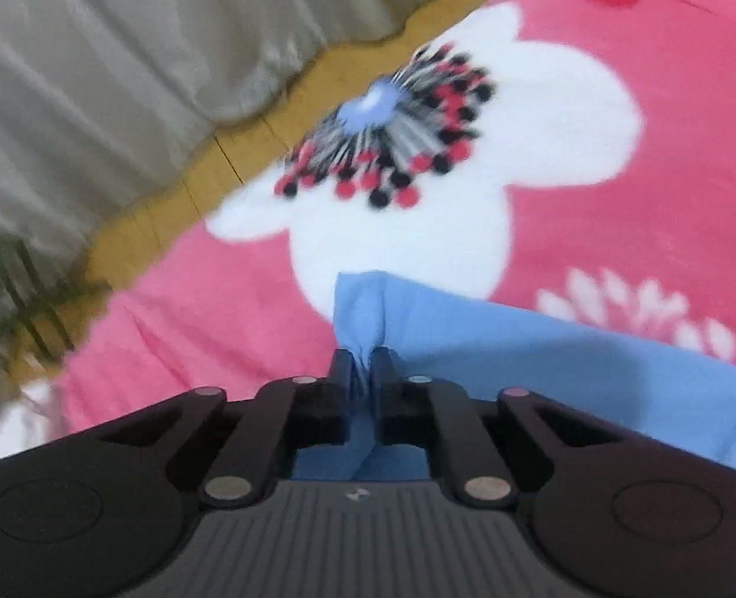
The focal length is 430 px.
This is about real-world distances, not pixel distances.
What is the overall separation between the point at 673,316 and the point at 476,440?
11.2 cm

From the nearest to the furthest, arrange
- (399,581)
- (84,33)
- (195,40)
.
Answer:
(399,581) < (84,33) < (195,40)

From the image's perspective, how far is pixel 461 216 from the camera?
17.3 centimetres

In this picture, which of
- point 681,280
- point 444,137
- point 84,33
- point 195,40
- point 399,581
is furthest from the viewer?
point 195,40

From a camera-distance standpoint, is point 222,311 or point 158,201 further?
point 158,201

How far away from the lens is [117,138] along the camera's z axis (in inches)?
37.16

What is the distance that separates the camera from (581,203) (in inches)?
6.21

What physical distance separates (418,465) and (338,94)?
1.101m

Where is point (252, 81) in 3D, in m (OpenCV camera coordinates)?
(-0.316, -0.589, 1.056)

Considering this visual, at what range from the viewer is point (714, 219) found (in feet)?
0.442

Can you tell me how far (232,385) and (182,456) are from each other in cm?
11.6

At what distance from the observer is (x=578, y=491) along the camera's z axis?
0.056m

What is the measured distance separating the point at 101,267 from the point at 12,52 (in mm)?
727

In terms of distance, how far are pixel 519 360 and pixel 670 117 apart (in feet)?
0.458

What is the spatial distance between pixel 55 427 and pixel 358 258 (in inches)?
7.84

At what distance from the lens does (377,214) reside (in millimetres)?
186

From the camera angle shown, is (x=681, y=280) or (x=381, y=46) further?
(x=381, y=46)

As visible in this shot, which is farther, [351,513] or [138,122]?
[138,122]

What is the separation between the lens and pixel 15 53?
0.584 meters

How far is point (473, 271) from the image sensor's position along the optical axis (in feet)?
0.538

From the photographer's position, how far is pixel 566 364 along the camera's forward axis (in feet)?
0.394

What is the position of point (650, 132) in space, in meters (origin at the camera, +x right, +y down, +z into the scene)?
(0.127, -0.071, 0.155)

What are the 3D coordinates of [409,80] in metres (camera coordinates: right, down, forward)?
(0.023, -0.114, 0.208)
